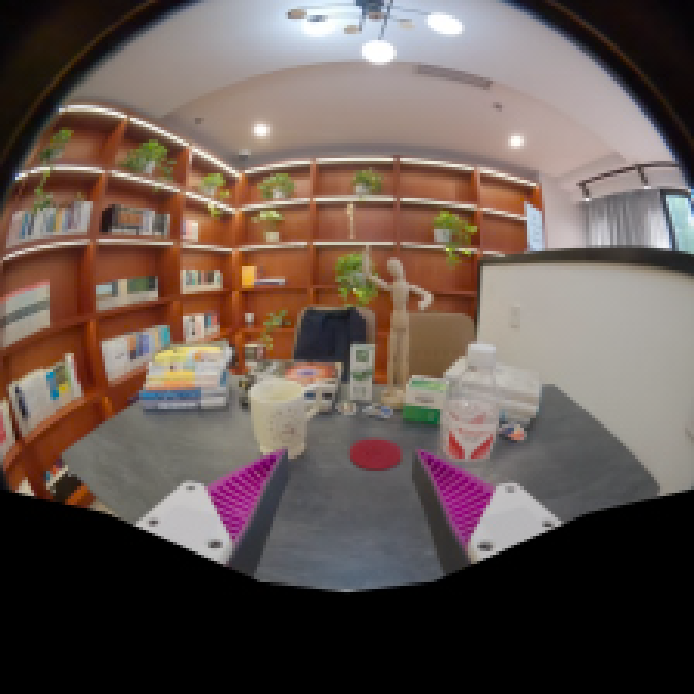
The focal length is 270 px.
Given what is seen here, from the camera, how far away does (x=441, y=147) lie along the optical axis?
1.924 metres

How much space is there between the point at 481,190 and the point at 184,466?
298.2cm

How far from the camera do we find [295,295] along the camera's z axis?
264.4 cm

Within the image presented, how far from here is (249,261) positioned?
258.7 centimetres

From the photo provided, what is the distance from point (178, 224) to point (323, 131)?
1464 millimetres

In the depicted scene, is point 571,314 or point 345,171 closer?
point 571,314

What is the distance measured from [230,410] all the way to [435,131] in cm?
249.9

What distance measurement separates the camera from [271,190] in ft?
7.318

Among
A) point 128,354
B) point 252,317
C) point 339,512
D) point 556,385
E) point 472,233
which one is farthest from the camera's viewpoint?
point 252,317

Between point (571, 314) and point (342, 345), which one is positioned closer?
point (571, 314)

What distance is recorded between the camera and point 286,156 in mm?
2137

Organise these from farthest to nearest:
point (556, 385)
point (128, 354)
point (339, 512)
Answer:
point (128, 354) > point (556, 385) > point (339, 512)

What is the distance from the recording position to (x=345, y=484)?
358 mm

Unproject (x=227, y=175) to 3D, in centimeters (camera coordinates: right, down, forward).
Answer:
(-123.1, -175.3, 215.9)

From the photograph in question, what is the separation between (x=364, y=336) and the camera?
1.158m

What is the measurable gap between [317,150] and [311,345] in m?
2.080

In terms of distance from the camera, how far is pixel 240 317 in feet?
8.646

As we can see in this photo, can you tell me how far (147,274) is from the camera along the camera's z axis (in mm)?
1556

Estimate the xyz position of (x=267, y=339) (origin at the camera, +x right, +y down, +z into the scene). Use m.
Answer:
(-0.794, -0.069, 2.622)

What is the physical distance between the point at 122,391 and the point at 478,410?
1970mm

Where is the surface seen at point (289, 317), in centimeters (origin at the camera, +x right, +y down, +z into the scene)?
(-59.0, -29.0, 270.1)

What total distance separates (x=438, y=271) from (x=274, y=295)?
164.2 centimetres

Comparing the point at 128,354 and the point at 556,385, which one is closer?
the point at 556,385
